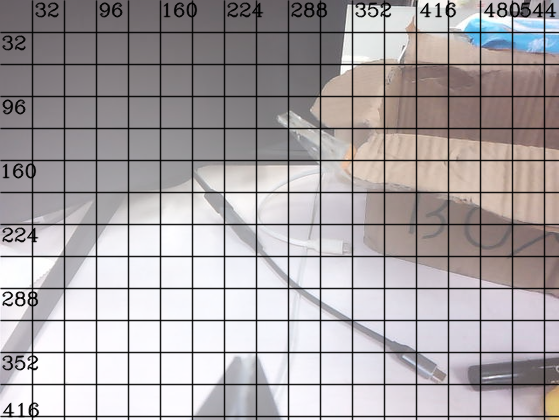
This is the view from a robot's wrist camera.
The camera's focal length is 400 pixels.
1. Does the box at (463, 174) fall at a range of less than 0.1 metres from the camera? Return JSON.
{"answer": false}
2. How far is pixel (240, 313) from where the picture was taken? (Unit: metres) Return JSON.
{"answer_m": 0.293}
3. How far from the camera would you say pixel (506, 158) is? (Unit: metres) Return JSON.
{"answer_m": 0.240}
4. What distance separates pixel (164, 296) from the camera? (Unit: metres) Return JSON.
{"answer_m": 0.305}
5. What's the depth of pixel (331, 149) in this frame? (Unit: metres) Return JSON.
{"answer_m": 0.280}
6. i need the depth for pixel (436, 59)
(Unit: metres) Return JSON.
{"answer_m": 0.347}
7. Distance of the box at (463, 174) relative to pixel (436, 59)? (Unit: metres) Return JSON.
{"answer_m": 0.161}
